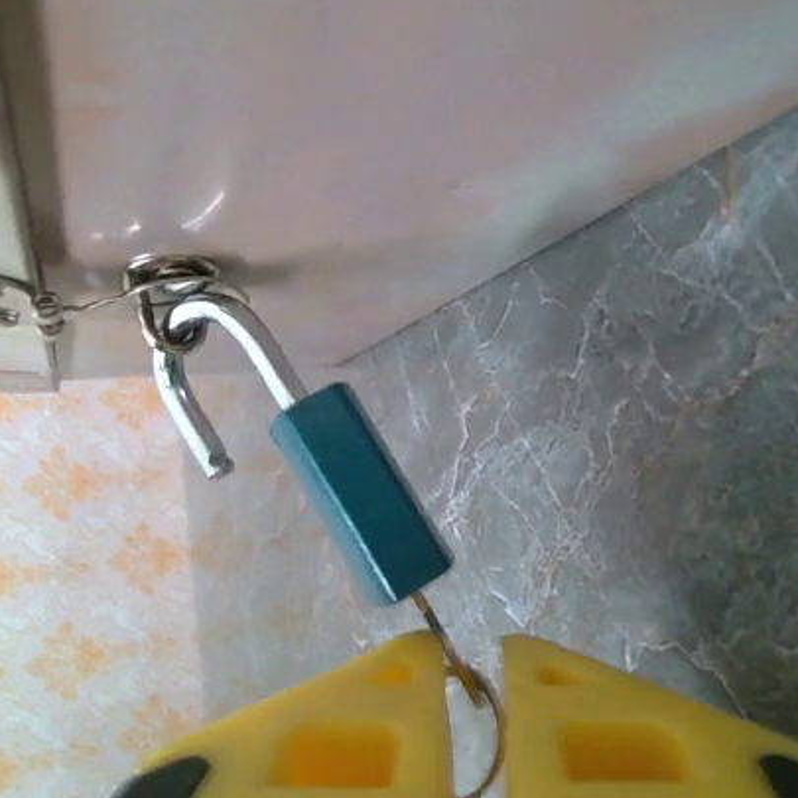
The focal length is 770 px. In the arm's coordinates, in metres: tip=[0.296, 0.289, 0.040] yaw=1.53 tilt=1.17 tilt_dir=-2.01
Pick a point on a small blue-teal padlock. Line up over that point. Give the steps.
Small blue-teal padlock: at (330, 446)
Going straight down, the gripper lands at: (648, 635)
Offset right in the picture ≈ -0.003 m
Offset up in the picture ≈ 0.028 m
Picture right, in the arm's axes = (cos(yaw), sin(yaw)) = (cos(1.53), sin(1.53)) = (0.041, 0.999)
Picture up, in the arm's axes = (-sin(yaw), cos(yaw)) = (-0.999, 0.041)
Move = offset right × picture right + offset up × picture up = -0.003 × (0.041, 0.999) + 0.028 × (-0.999, 0.041) = (-0.028, -0.002) m
Goal = tip + move = (0.296, 0.289) + (-0.028, -0.002) = (0.268, 0.287) m
Length of the move = √((-0.028)² + (-0.002)²) = 0.028 m
Already lined up (within 0.02 m)? 0.028 ≥ 0.02, so no
